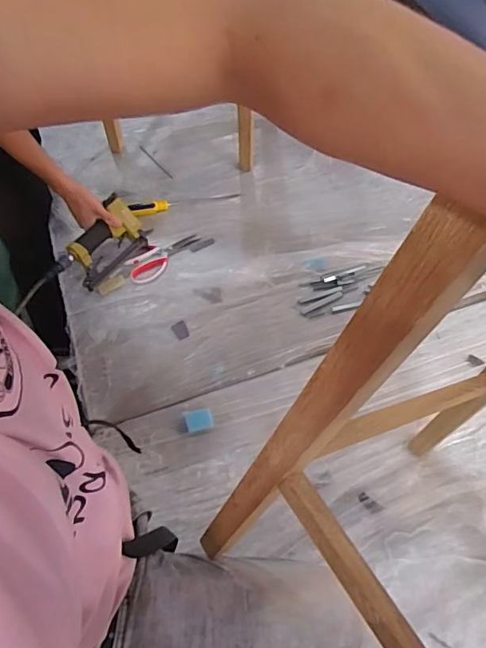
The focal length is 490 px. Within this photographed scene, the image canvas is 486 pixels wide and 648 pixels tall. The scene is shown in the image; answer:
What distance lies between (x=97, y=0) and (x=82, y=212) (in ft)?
2.88

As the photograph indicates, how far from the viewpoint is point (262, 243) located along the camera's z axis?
1128 mm

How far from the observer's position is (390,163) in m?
0.23

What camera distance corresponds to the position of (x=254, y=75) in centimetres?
24.1

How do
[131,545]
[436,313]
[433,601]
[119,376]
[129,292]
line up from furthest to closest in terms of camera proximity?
1. [129,292]
2. [119,376]
3. [433,601]
4. [131,545]
5. [436,313]

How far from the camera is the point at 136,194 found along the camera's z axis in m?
1.24

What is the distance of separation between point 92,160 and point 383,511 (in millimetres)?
1102

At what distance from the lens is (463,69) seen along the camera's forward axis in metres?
0.19

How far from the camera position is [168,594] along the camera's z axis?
54.4cm

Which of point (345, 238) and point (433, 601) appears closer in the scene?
point (433, 601)

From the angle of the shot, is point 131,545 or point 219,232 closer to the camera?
point 131,545

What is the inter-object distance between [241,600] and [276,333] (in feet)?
1.76

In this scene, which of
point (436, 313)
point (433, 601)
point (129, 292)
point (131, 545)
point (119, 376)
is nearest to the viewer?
point (436, 313)

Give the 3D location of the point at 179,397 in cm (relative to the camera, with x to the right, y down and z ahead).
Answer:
(-12.0, 14.1, 94.3)

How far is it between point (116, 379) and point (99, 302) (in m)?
0.19

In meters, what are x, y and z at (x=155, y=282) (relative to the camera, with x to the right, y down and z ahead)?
(-0.191, -0.091, 1.074)

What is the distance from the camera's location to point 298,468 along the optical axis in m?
0.48

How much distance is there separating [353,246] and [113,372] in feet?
1.88

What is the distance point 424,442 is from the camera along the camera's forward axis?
2.787 ft

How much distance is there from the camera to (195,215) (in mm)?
1196

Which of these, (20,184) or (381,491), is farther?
(20,184)

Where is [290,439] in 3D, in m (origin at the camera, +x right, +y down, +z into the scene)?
(0.043, 0.104, 0.446)

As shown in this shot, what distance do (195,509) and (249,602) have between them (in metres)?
0.27
